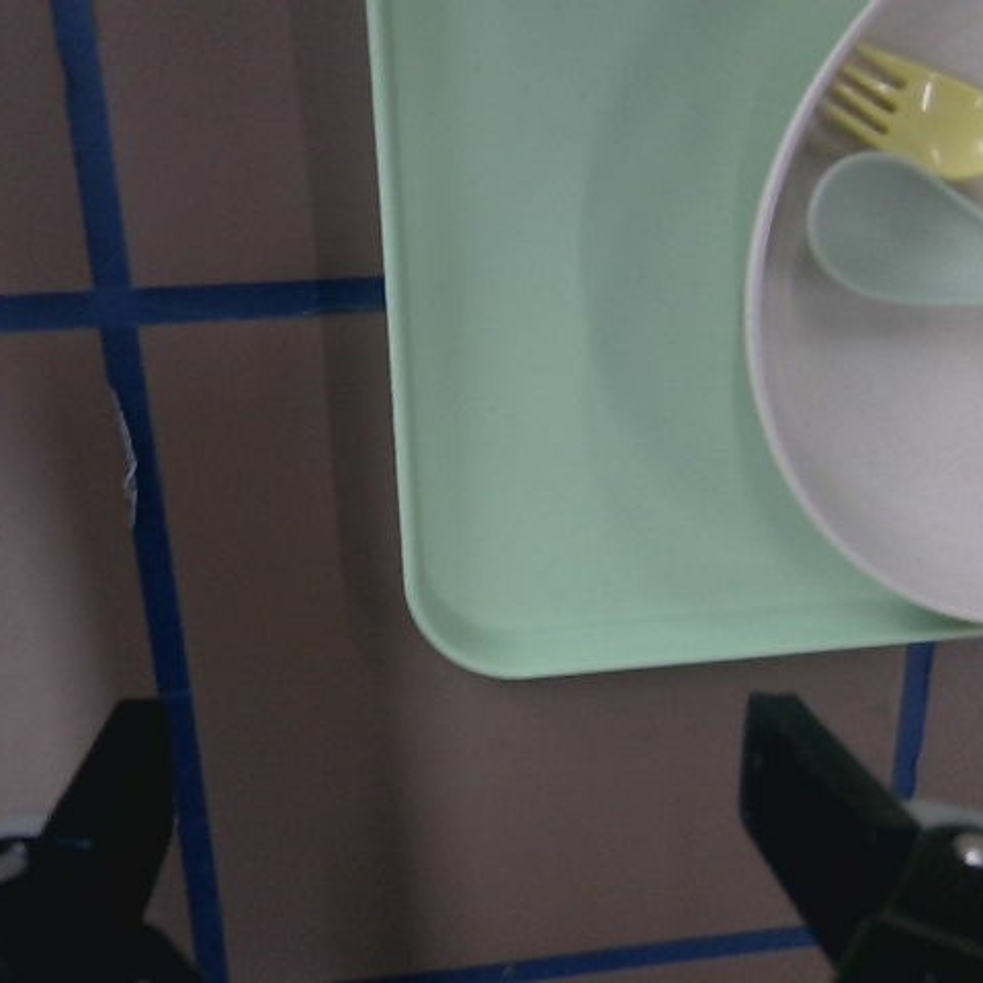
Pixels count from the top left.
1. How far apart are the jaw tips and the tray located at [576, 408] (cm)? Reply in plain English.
The gap from the gripper tips to the tray located at [576, 408] is around 13.6 cm.
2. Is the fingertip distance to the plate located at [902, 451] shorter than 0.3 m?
Yes
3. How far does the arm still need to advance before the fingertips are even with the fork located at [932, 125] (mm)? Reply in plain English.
The approach depth from the fingertips to the fork located at [932, 125] is about 123 mm.
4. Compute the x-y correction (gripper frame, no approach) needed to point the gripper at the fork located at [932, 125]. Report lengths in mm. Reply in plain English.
In the gripper frame, pointing the fingers straight at the fork located at [932, 125] calls for a shift of 131 mm to the right and 113 mm up.
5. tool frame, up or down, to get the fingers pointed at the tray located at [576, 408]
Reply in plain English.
In the gripper's own frame, pointing straight at the tray located at [576, 408] requires the gripper to move up.
